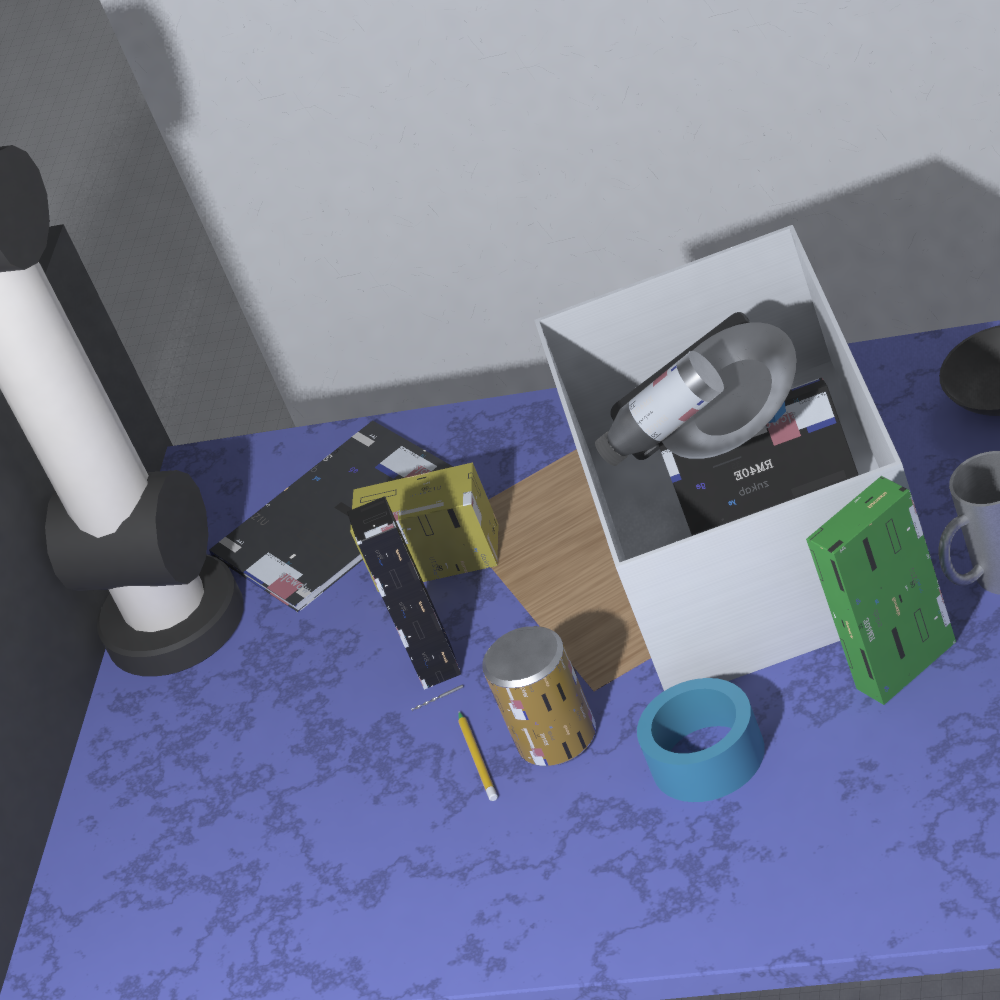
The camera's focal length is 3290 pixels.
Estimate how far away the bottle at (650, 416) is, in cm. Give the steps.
Physical span ≈ 13.1 cm
Endpoints: (602, 456), (712, 366)
Apparent span = sqrt((712 - 602)^2 + (456 - 366)^2) = 142 px
Distance = focal length * physical span / apparent span = 3290 * 13.1 / 142 = 303.5 cm
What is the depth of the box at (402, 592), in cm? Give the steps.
Physical span ≈ 3.9 cm
Endpoints: (384, 601), (423, 584)
Apparent span = sqrt((423 - 384)^2 + (601 - 584)^2) = 43 px
Distance = focal length * physical span / apparent span = 3290 * 3.9 / 43 = 298.4 cm
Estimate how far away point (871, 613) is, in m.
2.792
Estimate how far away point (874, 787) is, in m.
2.782
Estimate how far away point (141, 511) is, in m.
3.078
